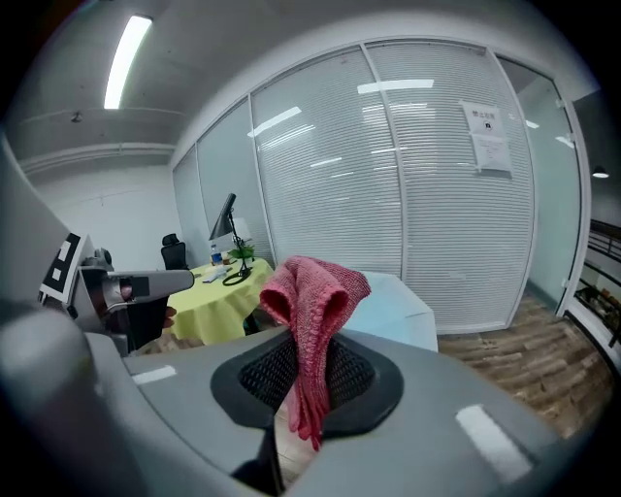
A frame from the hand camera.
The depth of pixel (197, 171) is 61.4 inches.
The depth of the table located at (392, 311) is 24.7 inches.
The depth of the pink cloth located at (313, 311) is 3.2 inches.
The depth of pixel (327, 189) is 39.6 inches.
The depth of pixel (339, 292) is 3.2 inches.
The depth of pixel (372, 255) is 40.1 inches.
